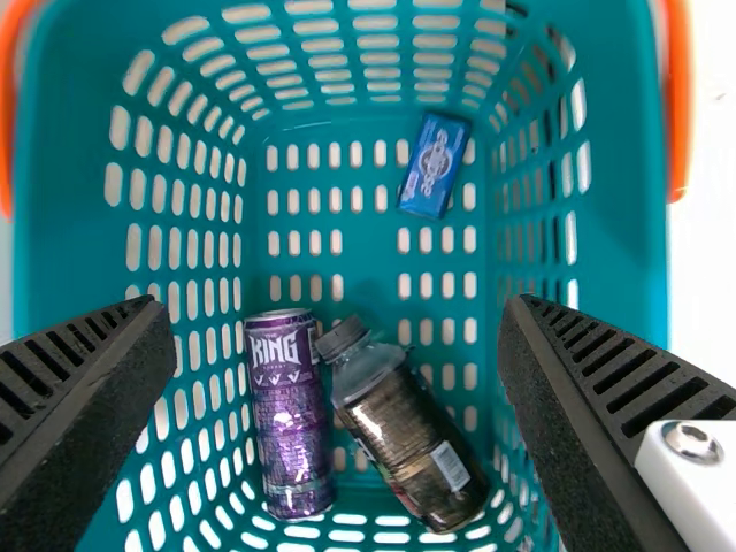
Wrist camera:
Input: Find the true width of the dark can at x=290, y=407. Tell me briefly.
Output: About 5.5 cm across.
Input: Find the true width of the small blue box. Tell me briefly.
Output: About 3.6 cm across.
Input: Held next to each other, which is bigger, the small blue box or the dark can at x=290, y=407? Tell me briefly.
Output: The dark can.
